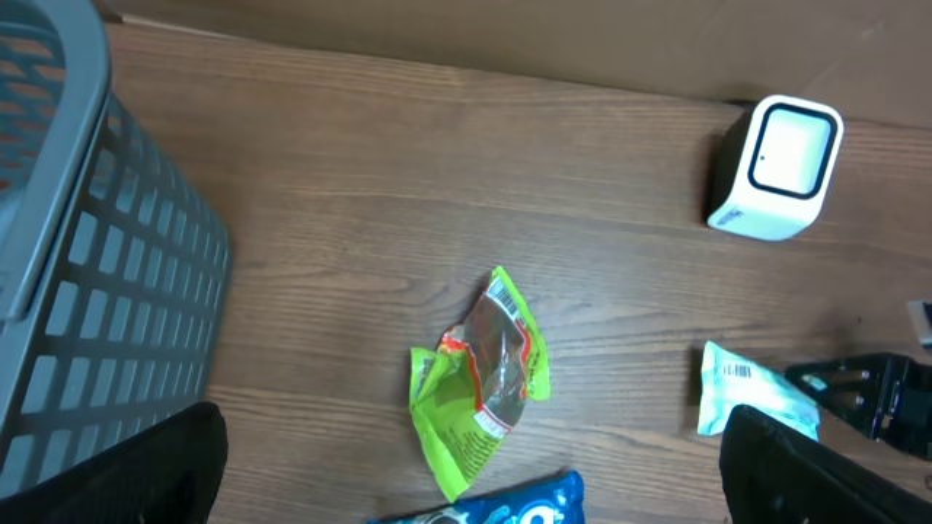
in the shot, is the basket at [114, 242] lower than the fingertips no
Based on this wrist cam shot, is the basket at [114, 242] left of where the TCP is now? yes
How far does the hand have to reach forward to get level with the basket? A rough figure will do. roughly 175 millimeters
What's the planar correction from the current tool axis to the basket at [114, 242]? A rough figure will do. left: 203 millimeters; down: 35 millimeters
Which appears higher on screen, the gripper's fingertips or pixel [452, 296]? pixel [452, 296]
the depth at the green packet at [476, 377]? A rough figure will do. roughly 407 millimeters
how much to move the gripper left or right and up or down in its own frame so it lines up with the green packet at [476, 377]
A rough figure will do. right: 7 millimeters; down: 195 millimeters
